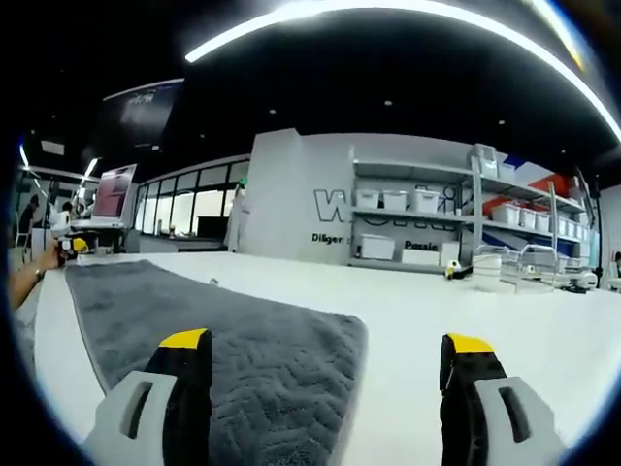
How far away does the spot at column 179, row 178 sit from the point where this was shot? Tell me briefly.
15 ft, roughly.
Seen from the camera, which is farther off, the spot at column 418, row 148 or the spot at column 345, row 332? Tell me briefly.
The spot at column 418, row 148 lies farther out.
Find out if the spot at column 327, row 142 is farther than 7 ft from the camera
yes
